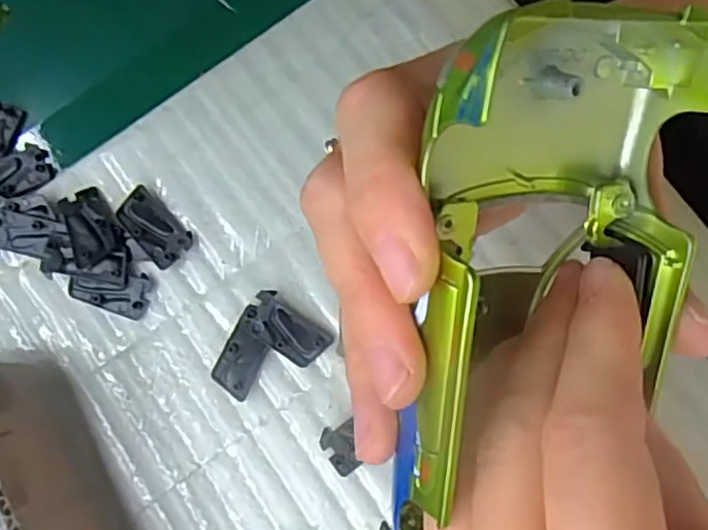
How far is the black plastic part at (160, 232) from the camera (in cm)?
26.3
